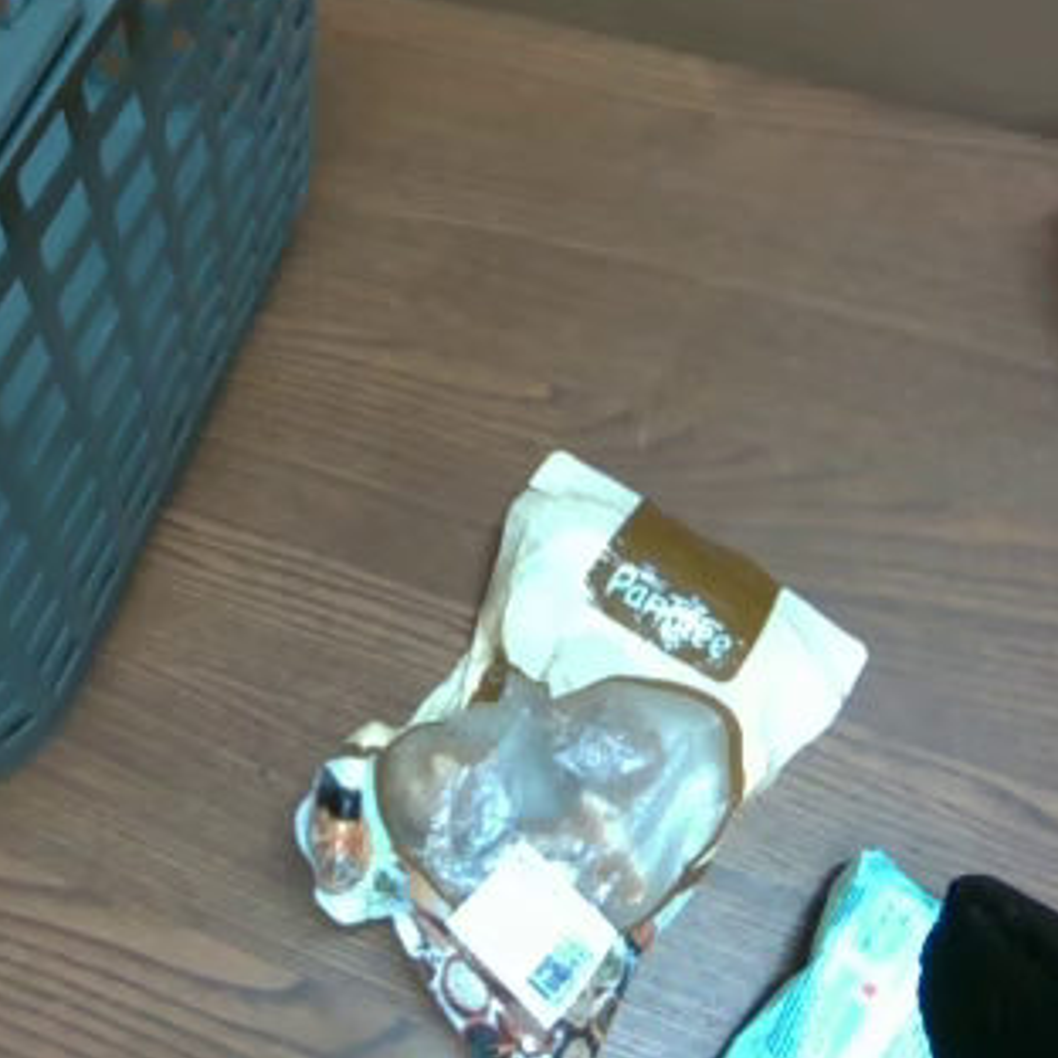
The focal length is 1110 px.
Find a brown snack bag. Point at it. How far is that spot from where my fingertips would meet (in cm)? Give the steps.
Where the fingertips would meet: at (383, 925), depth ≈ 9.5 cm
Brown snack bag: at (506, 822), depth ≈ 38.8 cm
Ahead = object depth − fingertip depth = 38.8 − 9.5 = 29.3 cm
Right of the fingertips ≈ 4.1 cm
Down from the fingertips ≈ 6.7 cm
Total distance = √(ahead² + right² + down²) = √(29.3² + 4.1² + 6.7²) = 30.3 cm
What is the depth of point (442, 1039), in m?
0.390
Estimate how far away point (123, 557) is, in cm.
42.2
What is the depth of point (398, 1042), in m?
0.390
